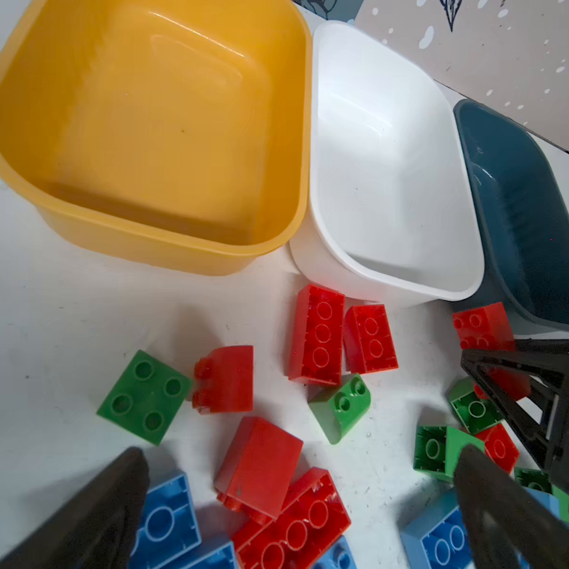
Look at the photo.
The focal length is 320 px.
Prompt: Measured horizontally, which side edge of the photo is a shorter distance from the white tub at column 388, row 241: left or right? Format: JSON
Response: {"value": "right"}

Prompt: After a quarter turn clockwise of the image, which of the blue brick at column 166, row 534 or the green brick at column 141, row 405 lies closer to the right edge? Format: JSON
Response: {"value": "the green brick"}

